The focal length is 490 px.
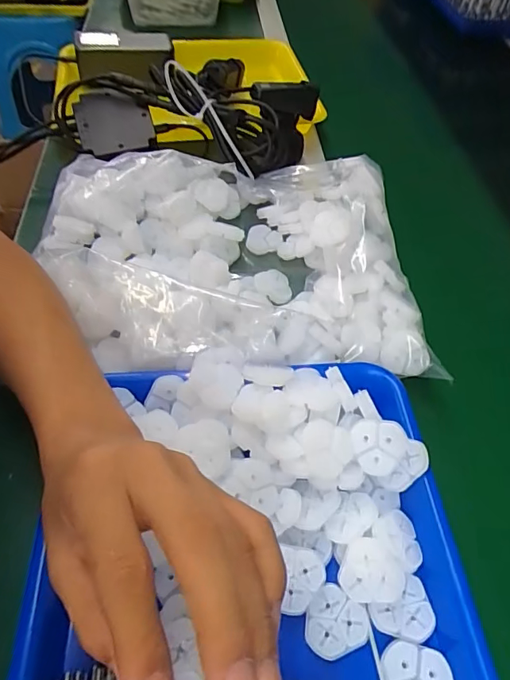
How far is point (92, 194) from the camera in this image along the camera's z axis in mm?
480

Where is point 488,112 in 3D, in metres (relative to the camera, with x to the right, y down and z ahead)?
(0.467, -0.454, 0.979)

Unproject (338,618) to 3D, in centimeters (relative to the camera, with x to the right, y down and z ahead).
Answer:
(4.8, 16.2, 28.6)

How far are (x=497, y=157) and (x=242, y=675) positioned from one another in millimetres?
1157

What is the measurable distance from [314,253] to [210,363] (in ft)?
0.60

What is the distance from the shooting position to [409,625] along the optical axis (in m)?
0.28

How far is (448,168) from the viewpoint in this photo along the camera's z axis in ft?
3.73

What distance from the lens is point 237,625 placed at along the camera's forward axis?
15.0cm

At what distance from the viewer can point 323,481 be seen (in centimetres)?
31.6

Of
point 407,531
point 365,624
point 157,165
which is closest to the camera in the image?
point 365,624

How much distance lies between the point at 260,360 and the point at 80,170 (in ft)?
0.93

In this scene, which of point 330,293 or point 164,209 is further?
point 164,209

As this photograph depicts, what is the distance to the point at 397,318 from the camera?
40.5 centimetres

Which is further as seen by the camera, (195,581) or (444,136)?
(444,136)

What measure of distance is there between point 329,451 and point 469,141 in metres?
0.97

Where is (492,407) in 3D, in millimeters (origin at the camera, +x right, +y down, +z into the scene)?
(365, 103, 752)

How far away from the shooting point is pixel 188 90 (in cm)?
53.0

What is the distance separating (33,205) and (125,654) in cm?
51.9

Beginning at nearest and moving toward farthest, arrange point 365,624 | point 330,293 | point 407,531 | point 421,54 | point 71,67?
point 365,624 < point 407,531 < point 330,293 < point 71,67 < point 421,54

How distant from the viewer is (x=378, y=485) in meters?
0.33

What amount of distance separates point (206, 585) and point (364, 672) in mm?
175

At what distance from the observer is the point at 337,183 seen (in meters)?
0.51

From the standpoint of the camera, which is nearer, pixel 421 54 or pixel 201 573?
pixel 201 573
